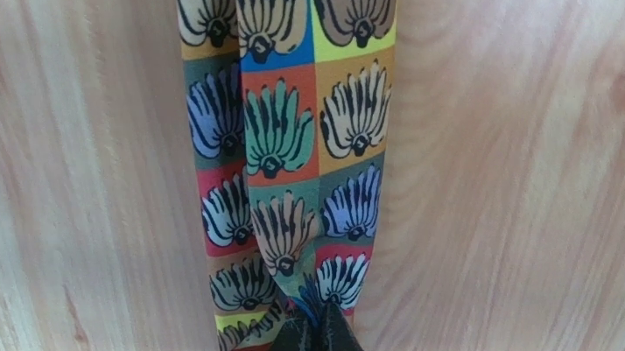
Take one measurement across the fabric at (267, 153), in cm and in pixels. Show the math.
Physical span ≈ 4.0 cm
Edge pixels: (194, 153), (383, 153)
Span in the image = 383 − 194 = 189 px
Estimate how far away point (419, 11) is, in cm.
11.3
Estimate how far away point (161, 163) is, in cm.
13.5
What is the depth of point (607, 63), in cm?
11.6
